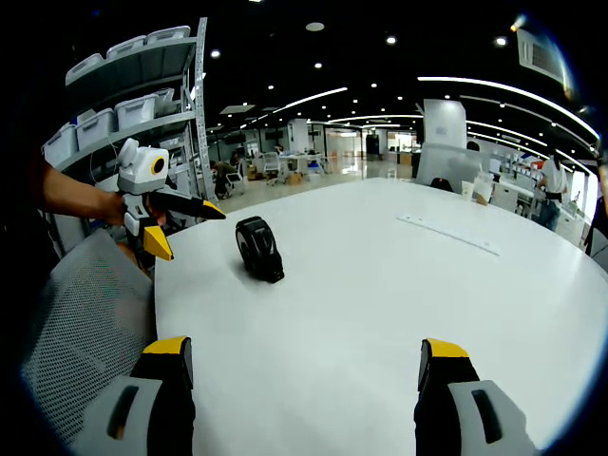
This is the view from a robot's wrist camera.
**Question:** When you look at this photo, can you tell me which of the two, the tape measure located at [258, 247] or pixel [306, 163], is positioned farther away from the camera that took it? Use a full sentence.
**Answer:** Between the tape measure located at [258, 247] and pixel [306, 163], the object deeper in the scene is pixel [306, 163].

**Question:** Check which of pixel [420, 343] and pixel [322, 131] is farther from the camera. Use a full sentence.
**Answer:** Between pixel [420, 343] and pixel [322, 131], the more distant from the lens is pixel [322, 131].

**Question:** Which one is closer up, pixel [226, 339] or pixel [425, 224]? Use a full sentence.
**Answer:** Checking pixel [226, 339] against pixel [425, 224], the one with less depth is pixel [226, 339].

